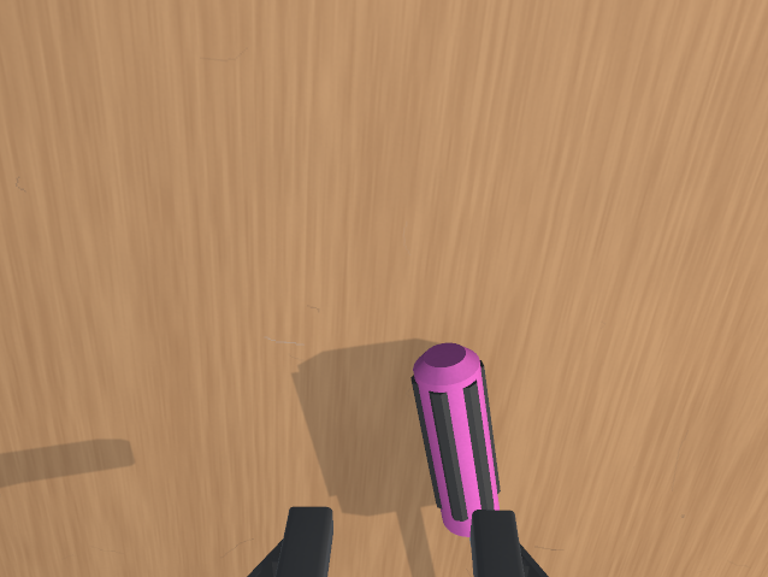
For alignment with the screwdriver, how should the TCP move sideways and vertically in the tool frame?
0.5 inches to the right / 0.1 inches up.
What horizontal-and-vertical displacement aligns the gripper with the surface at 287,0?
0.8 inches to the left / 3.8 inches up.
From the wrist camera view, is the surface at 666,389 on the gripper's left side? (yes/no)
No.
